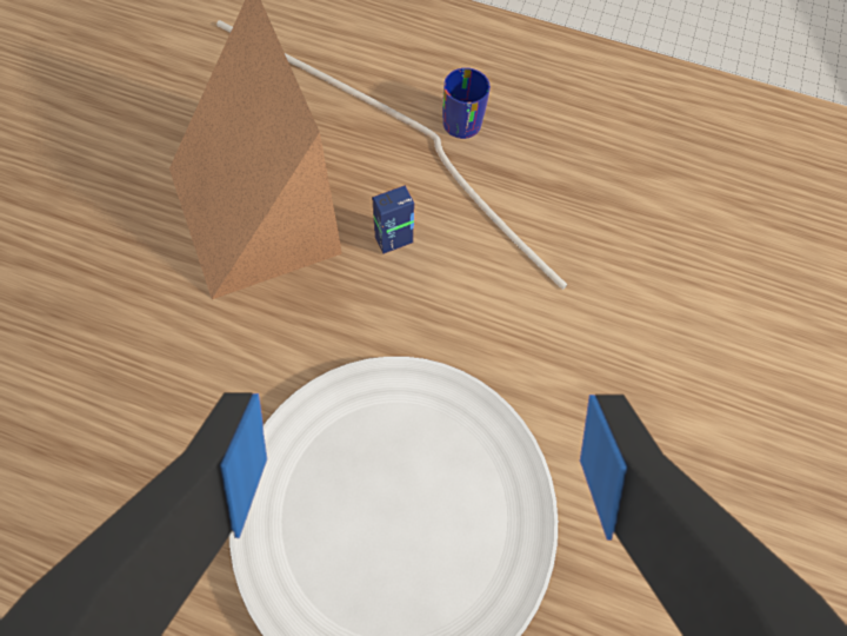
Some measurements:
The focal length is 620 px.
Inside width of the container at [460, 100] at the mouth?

Approximately 3 cm.

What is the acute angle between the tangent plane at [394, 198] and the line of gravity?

Approximately 90°.

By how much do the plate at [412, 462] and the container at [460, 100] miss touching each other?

Approximately 18 cm.

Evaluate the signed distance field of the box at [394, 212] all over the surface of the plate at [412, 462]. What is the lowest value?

Approximately 8 cm.

